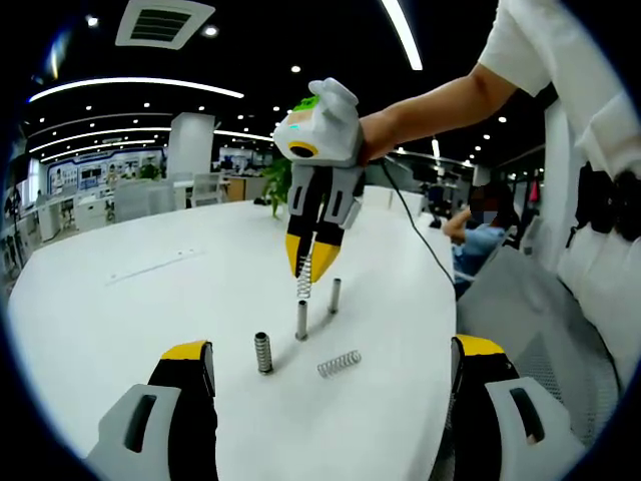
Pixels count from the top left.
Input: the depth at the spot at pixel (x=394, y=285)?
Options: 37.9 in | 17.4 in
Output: 17.4 in
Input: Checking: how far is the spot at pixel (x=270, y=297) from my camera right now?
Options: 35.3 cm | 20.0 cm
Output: 35.3 cm
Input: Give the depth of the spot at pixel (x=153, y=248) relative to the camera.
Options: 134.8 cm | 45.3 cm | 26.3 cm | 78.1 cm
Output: 45.3 cm
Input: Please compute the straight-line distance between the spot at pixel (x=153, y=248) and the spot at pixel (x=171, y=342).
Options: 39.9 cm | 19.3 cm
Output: 39.9 cm
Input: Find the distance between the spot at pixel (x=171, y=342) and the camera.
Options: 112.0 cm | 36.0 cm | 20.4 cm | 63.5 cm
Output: 20.4 cm
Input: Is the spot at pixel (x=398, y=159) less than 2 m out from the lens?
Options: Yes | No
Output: No
